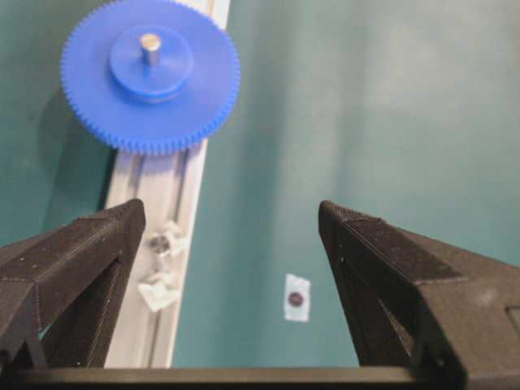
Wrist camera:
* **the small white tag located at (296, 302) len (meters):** 0.029
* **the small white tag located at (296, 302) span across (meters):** 0.017
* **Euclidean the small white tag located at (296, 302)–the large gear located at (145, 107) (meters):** 0.165
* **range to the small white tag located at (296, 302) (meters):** 0.354
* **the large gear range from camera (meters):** 0.334
